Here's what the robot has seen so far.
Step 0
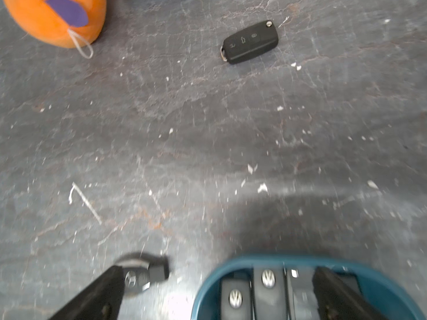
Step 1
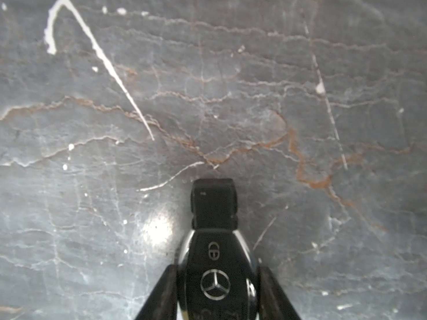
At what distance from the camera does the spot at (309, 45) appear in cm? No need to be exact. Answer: The z-distance from the camera to the spot at (309, 45) is 8 centimeters.
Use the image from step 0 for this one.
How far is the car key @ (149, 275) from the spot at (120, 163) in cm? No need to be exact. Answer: A straight line from the car key @ (149, 275) to the spot at (120, 163) would be 14 centimeters long.
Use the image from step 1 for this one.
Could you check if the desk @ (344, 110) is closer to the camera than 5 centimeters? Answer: No
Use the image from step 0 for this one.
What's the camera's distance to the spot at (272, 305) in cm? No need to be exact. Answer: From where the picture was taken, the spot at (272, 305) is about 18 centimeters away.
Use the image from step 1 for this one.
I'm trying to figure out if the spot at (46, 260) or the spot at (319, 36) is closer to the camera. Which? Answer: Out of the spot at (46, 260) and the spot at (319, 36), closest to the camera is the spot at (319, 36).
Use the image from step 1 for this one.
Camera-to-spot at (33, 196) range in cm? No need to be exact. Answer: The distance between the camera and the spot at (33, 196) comes out to 10 centimeters.
